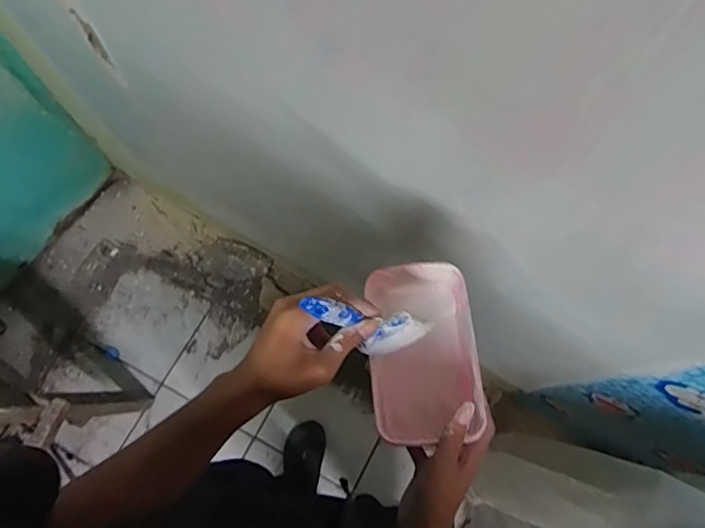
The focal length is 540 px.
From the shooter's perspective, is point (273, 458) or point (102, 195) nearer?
point (273, 458)

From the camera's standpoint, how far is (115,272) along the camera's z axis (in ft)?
5.41

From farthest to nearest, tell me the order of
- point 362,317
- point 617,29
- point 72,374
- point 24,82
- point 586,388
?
point 72,374 > point 24,82 > point 586,388 > point 362,317 > point 617,29

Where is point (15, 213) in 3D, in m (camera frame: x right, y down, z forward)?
(-0.890, -0.133, 1.426)

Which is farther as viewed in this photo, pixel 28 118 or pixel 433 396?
pixel 28 118

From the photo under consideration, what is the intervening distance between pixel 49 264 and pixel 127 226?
0.817 ft

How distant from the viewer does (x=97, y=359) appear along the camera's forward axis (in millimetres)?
1543

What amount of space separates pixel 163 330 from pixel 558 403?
1104mm

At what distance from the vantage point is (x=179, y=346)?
1576mm

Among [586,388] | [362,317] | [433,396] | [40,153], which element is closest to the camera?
[362,317]

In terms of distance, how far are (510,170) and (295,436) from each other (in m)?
1.14

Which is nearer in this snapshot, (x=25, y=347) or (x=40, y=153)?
(x=40, y=153)

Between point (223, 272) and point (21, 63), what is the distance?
721 millimetres

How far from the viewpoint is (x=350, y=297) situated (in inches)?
18.42

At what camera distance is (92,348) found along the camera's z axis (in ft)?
5.07

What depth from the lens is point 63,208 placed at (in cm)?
159.3

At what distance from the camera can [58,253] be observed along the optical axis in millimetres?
1643

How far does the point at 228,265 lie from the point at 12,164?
23.66 inches

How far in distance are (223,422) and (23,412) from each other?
769mm

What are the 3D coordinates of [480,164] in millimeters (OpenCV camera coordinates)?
(138, -108, 583)

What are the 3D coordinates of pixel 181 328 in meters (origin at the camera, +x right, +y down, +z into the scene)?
(-0.503, 0.190, 1.591)

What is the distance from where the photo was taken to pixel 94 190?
5.445 feet

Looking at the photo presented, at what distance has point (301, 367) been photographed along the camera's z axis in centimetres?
45.4
